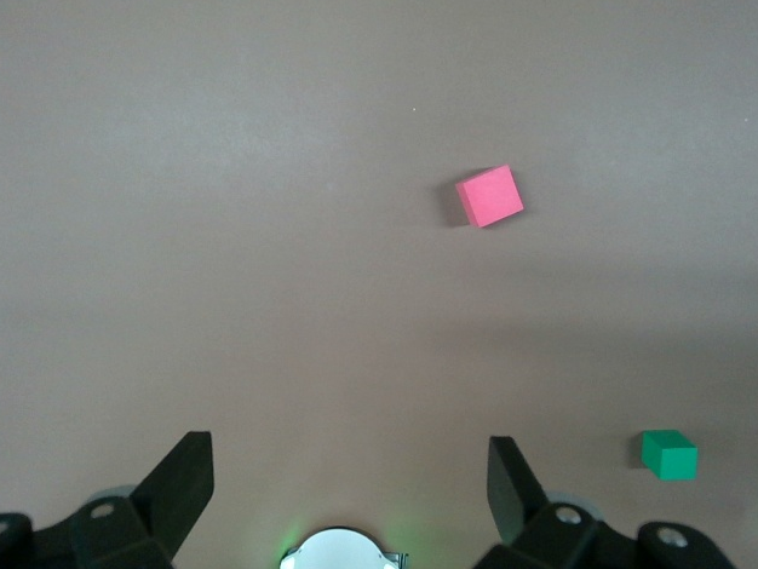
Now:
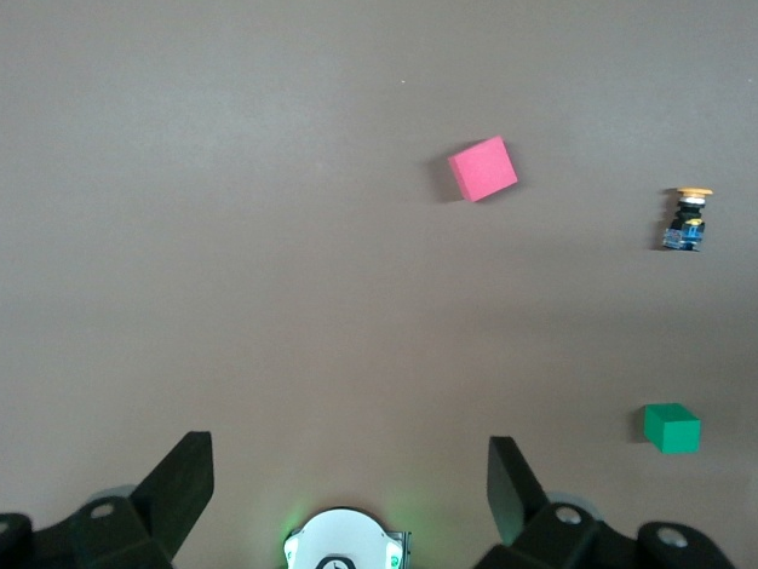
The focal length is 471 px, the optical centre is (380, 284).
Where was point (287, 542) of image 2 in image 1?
[283, 562]
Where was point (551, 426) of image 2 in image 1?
[550, 450]
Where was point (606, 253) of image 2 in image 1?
[606, 280]
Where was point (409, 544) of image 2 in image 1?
[406, 566]
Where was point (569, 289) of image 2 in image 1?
[570, 315]
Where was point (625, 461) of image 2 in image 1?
[622, 487]
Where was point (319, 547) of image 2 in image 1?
[314, 567]
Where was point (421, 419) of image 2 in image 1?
[422, 439]
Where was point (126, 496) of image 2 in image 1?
on the gripper
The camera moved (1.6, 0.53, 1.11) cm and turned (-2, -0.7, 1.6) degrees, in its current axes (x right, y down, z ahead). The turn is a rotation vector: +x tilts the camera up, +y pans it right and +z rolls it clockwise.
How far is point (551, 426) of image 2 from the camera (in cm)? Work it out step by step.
In image 1: (550, 450)
Lens distortion: small
Without the rotation = (550, 450) rotated by (2, 0.7, -1.6) degrees = (559, 428)
Disparity in x = 559 - 551 = 8 px, too small to triangulate
Depth ≈ 70.3 cm
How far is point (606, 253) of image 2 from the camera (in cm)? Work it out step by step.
In image 1: (606, 280)
Lens distortion: small
Without the rotation = (606, 280) rotated by (2, 0.7, -1.6) degrees = (613, 257)
Disparity in x = 613 - 606 = 7 px, too small to triangulate
Depth ≈ 64.0 cm
